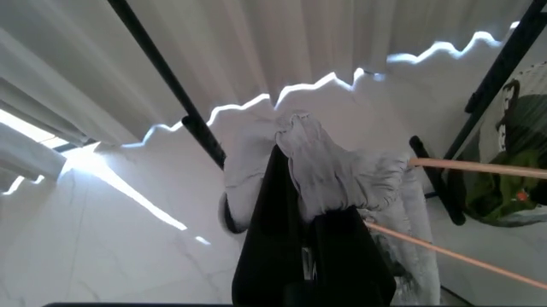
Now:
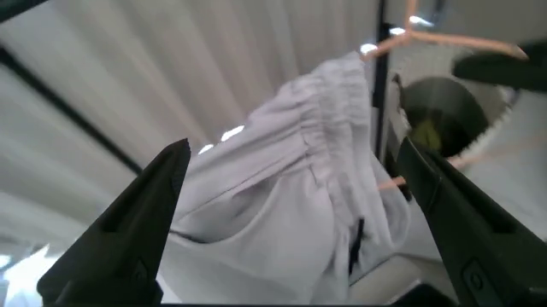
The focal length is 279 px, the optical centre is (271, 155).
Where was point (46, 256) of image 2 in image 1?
[95, 151]
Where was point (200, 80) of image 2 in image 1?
[278, 23]
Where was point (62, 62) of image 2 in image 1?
out of view
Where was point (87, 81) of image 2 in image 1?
out of view
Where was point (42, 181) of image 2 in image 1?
[105, 83]
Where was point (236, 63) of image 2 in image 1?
[322, 14]
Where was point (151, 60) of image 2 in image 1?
out of view
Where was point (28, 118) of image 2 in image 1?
[104, 19]
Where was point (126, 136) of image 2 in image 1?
[189, 62]
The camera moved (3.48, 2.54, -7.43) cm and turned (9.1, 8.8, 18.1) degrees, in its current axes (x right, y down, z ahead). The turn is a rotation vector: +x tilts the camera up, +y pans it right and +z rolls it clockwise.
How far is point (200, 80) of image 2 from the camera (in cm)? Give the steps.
In image 1: (278, 23)
Lens distortion: small
Corrected for the turn = (278, 23) rotated by (-9.1, -8.8, -18.1) degrees = (203, 82)
Parallax in x = 203 - 200 = 3 px, too small to triangulate
Estimated depth ≈ 129.9 cm
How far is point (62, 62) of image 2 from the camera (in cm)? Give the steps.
In image 1: out of view, so can't triangulate
Estimated depth ≈ 96.6 cm
